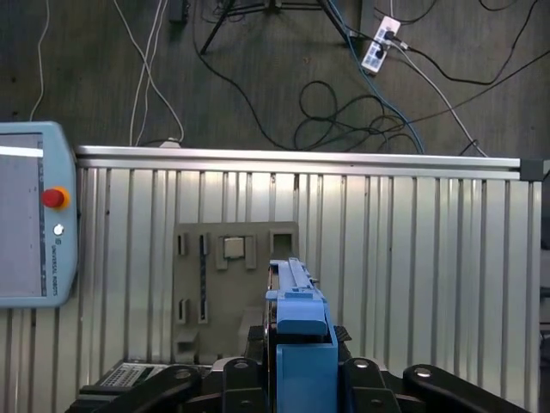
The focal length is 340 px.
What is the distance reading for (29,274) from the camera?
1.776ft

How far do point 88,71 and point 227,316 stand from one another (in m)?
1.358

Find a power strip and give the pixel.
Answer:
(375, 46)

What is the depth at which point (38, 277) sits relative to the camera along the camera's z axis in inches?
21.28

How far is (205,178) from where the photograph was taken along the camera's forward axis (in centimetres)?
57.8

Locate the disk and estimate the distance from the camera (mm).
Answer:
(300, 321), 120 mm

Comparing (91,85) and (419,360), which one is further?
(91,85)

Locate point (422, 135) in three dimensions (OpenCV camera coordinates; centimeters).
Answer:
(62.9, -31.5, 142.9)

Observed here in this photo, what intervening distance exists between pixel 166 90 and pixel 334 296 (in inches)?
47.45

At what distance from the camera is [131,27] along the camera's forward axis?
143.2 centimetres

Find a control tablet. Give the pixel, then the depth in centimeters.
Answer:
(21, 216), 54.2 centimeters

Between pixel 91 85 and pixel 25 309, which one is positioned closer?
pixel 25 309

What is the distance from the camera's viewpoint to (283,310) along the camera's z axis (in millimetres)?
125

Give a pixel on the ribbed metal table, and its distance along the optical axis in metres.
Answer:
[430,259], 0.575 metres

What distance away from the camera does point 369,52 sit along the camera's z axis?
1.410 metres

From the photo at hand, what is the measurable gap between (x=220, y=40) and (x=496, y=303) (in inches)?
53.50

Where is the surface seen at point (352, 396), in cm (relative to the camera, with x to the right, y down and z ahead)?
(2.3, 5.2, 9.5)

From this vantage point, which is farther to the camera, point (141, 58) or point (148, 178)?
point (141, 58)

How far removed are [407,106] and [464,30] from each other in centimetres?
41.5

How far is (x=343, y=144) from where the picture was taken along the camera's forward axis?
1.424 meters

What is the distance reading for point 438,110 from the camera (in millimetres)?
1432

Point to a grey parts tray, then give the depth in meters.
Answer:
[234, 288], 0.564 meters
